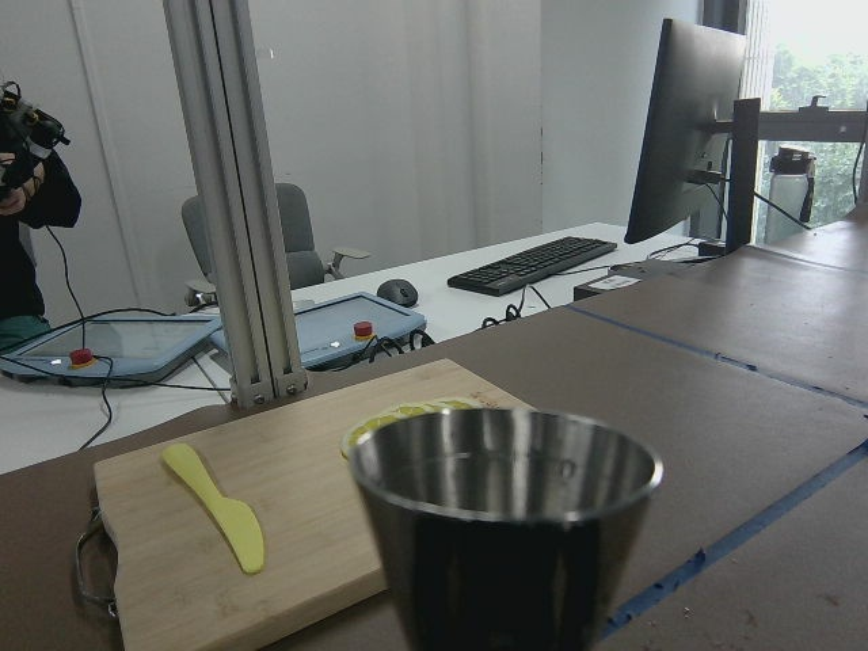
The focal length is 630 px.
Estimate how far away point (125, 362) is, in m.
0.933
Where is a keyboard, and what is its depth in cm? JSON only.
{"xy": [544, 261], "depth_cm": 136.5}
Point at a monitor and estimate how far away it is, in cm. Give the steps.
Position in the image: (695, 109)
Edge pixels: (691, 214), (723, 31)
Span in pixels = √((723 − 691)² + (214 − 31)²) = 186 px
Real span ≈ 30.5 cm
Depth = focal length × real span ÷ span in pixels = 630 × 30.5 ÷ 186 = 103.3 cm
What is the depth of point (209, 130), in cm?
51.3
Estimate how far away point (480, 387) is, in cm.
57.7
